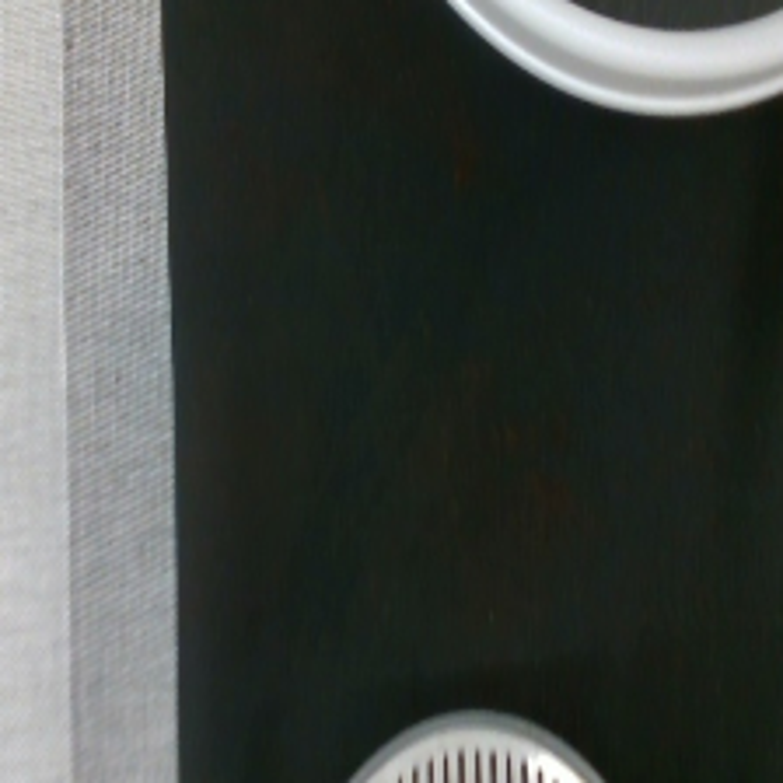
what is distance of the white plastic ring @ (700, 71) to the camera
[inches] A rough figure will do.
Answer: 14
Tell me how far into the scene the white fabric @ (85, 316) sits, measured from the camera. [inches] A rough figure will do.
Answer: 14
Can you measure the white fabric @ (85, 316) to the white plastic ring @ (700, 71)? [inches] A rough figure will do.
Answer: 10
